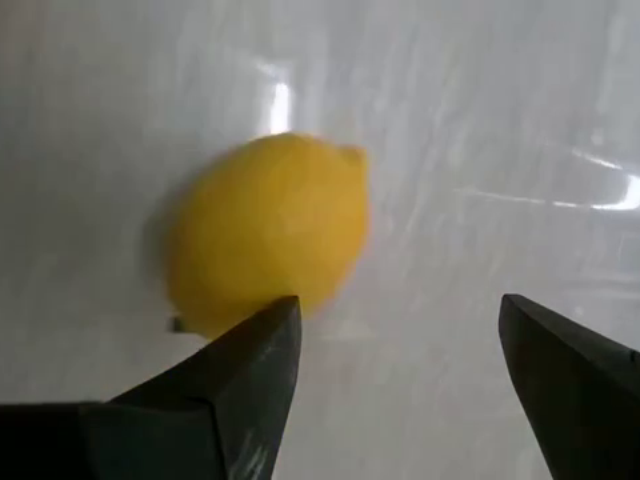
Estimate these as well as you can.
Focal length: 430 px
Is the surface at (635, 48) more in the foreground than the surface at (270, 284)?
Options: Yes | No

No

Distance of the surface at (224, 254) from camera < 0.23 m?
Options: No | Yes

Yes

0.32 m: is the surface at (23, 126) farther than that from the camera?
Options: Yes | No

No

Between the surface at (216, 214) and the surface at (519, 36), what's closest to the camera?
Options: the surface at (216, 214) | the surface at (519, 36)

the surface at (216, 214)

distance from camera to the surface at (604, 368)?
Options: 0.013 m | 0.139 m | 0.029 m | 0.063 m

0.063 m

